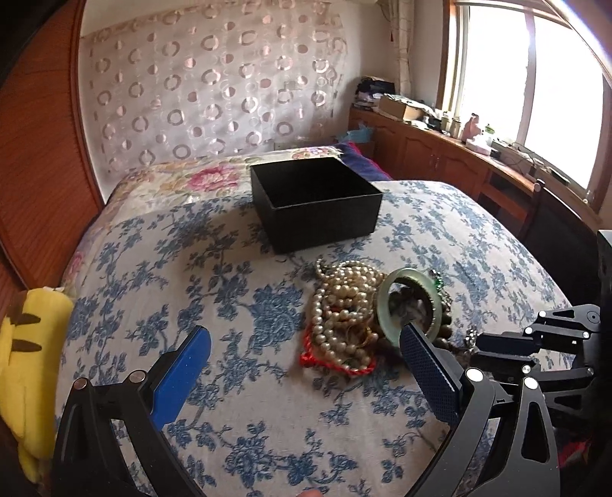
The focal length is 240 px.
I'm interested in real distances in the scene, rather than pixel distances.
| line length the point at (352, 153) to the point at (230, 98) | 3.8 feet. |
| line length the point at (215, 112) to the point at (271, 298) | 6.5 feet. |
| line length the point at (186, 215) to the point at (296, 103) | 6.4 feet. |
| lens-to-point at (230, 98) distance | 5.1 feet. |
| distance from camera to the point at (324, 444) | 0.4 feet. |
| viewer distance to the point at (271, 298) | 0.7 feet. |
